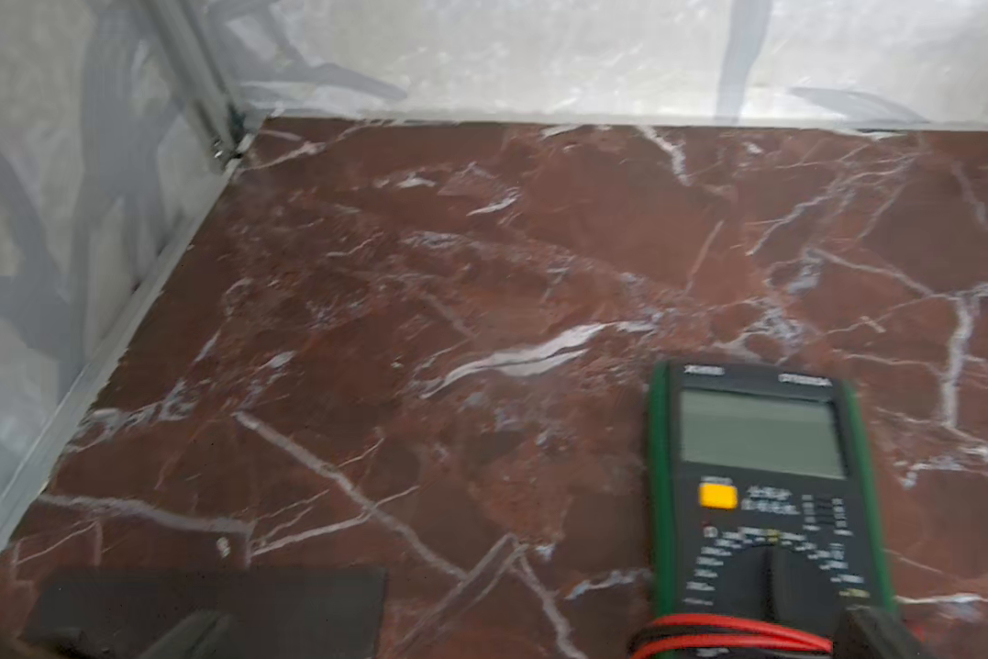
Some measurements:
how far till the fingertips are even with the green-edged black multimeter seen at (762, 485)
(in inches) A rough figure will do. Roughly 5 in.
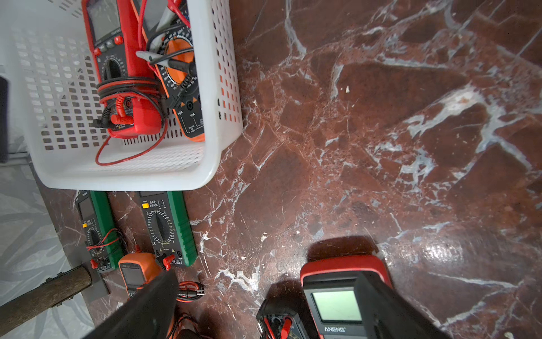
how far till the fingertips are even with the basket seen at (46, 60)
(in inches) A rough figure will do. Roughly 10 in.
